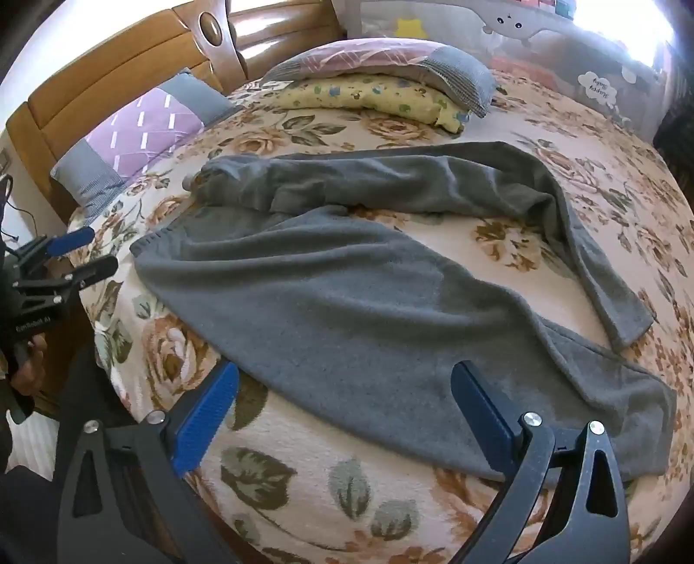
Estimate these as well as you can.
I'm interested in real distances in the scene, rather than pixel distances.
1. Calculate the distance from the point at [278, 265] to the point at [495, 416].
It comes to 24.8 cm.
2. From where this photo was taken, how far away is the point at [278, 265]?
About 27.8 cm from the camera.
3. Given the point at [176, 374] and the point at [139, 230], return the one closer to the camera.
It's the point at [176, 374].
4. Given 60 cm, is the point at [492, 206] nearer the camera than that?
Yes
